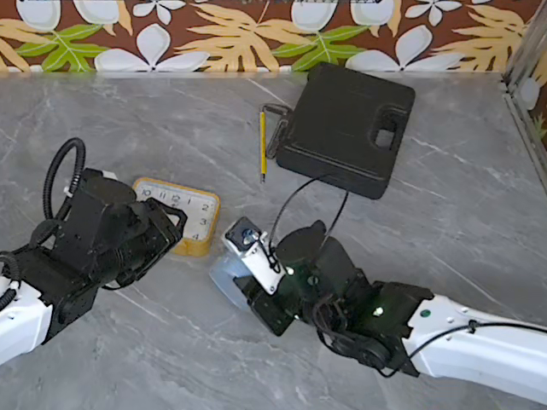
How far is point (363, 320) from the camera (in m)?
0.625
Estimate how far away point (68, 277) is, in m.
0.620
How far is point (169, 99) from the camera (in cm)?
120.8
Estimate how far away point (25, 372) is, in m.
0.870
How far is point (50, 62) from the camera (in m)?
1.256
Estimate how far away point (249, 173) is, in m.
1.087
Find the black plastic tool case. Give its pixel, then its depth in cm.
(344, 129), 106.9 cm
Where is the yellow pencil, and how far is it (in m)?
(264, 124), 1.152 m
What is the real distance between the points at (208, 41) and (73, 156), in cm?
34.7
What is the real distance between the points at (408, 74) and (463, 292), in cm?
48.3
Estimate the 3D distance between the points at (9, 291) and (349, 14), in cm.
83.7
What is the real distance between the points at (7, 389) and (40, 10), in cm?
65.2
